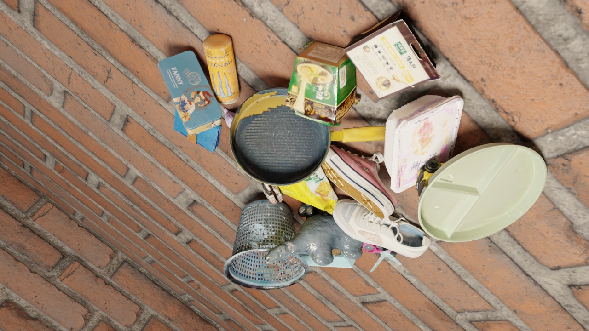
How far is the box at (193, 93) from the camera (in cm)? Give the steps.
Endpoints: (173, 55), (207, 129)
True span ≈ 18.0 cm
Span in pixels = √((207 − 173)² + (129 − 55)²) = 81 px
Focal length ≈ 420 px
Distance from the camera = focal length × true span ÷ span in pixels = 420 × 18.0 ÷ 81 = 93.3 cm
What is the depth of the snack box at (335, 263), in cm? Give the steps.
Endpoints: (301, 257), (355, 260)
True span ≈ 15.8 cm
Span in pixels = √((355 − 301)² + (260 − 257)²) = 54 px
Distance from the camera = focal length × true span ÷ span in pixels = 420 × 15.8 ÷ 54 = 122.9 cm
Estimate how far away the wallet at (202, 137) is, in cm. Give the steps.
Endpoints: (173, 124), (219, 140)
True span ≈ 13.0 cm
Span in pixels = √((219 − 173)² + (140 − 124)²) = 49 px
Distance from the camera = focal length × true span ÷ span in pixels = 420 × 13.0 ÷ 49 = 111.4 cm
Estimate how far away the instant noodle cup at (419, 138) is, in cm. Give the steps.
Endpoints: (413, 100), (412, 186)
True span ≈ 15.1 cm
Span in pixels = √((413 − 412)² + (186 − 100)²) = 86 px
Distance from the camera = focal length × true span ÷ span in pixels = 420 × 15.1 ÷ 86 = 73.7 cm
